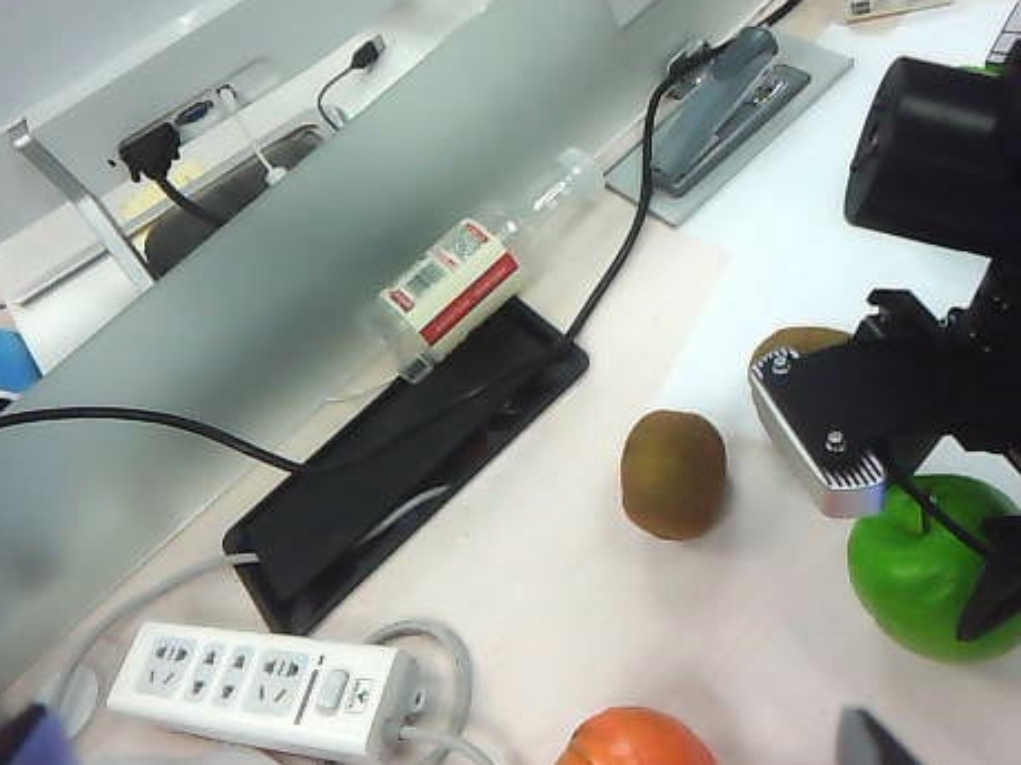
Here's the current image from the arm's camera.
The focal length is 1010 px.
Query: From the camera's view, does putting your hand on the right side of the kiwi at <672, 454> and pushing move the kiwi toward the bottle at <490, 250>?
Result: yes
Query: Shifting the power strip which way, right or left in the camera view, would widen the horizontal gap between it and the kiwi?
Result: left
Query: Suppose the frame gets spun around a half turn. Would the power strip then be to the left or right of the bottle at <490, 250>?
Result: right
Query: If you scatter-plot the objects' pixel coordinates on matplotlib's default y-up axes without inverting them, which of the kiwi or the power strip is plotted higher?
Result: the power strip
